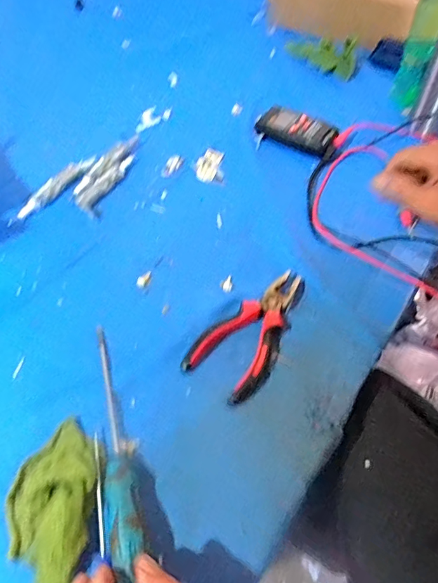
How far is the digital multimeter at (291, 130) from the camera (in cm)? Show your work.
Edges: (256, 121), (336, 151)
Real size across the view ≈ 12.6 cm
Size in the image = sqrt((336 - 256)^2 + (151 - 121)^2) = 85 px
Focal length ≈ 410 px
Distance from the camera = focal length * real size / size in the image = 410 * 12.6 / 85 = 60.8 cm
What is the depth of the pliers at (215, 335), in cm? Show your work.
Edges: (302, 294), (228, 399)
Real size across the view ≈ 13.6 cm
Size in the image = sqrt((302 - 228)^2 + (399 - 294)^2) = 128 px
Distance from the camera = focal length * real size / size in the image = 410 * 13.6 / 128 = 43.6 cm
